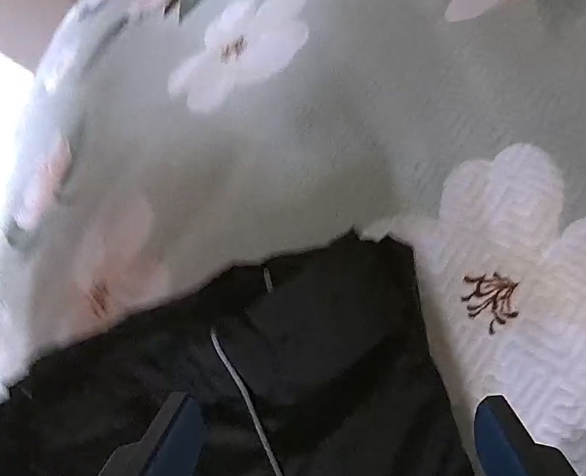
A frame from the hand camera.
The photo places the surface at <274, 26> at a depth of 0.440 m.
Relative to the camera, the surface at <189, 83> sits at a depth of 0.483 m.
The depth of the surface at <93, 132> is 0.585 m.
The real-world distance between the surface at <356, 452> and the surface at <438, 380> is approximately 0.058 m.
